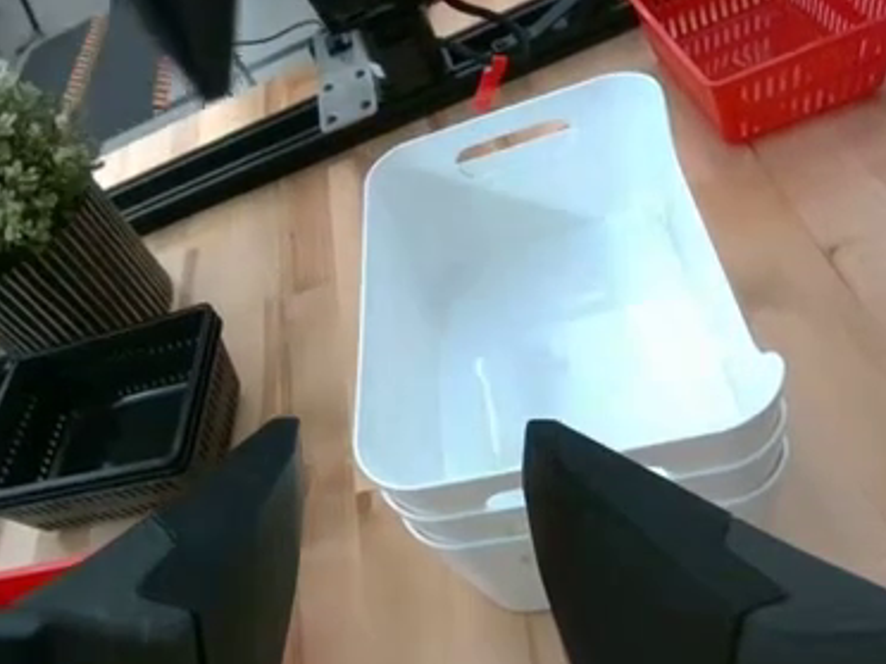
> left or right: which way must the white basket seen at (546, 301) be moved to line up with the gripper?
left
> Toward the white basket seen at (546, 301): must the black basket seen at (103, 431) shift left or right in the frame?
right
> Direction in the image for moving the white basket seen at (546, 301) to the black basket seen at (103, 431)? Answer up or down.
down
